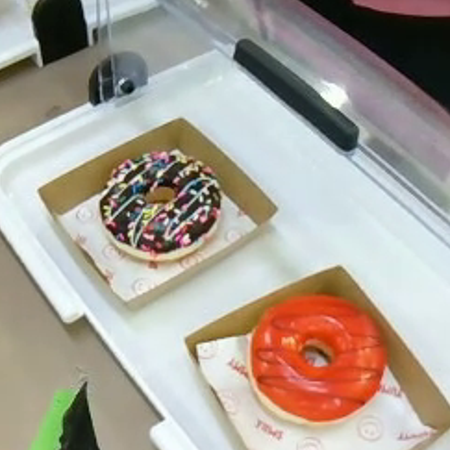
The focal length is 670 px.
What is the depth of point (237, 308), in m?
0.450
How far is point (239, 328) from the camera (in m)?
0.458
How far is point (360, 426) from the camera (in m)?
0.432
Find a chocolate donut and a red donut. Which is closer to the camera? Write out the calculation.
Chocolate donut: at (160, 202), depth ≈ 50.2 cm
Red donut: at (317, 350), depth ≈ 44.4 cm
Comparison: 44.4 < 50.2
Answer: red donut
